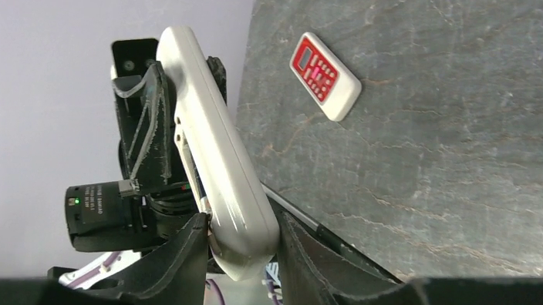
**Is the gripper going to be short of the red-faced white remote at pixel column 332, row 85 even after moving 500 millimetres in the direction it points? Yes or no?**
No.

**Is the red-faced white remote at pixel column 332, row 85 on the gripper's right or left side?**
It's right for the red-faced white remote at pixel column 332, row 85.

